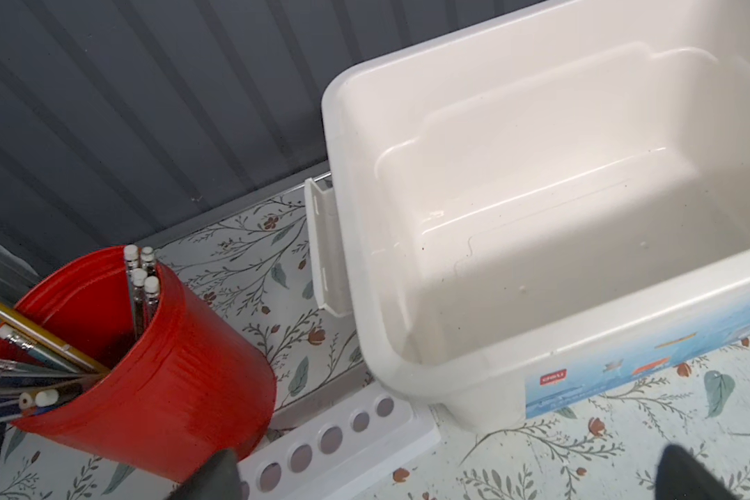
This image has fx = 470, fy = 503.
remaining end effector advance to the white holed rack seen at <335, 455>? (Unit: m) Ignoring sideways offset, the white holed rack seen at <335, 455> is ahead of the fingertips along the approach axis by 0.15 m.
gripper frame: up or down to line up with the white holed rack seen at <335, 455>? For pointing at the white holed rack seen at <335, 455>, the required vertical shift in the gripper's own frame is down.
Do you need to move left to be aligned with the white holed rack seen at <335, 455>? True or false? True.
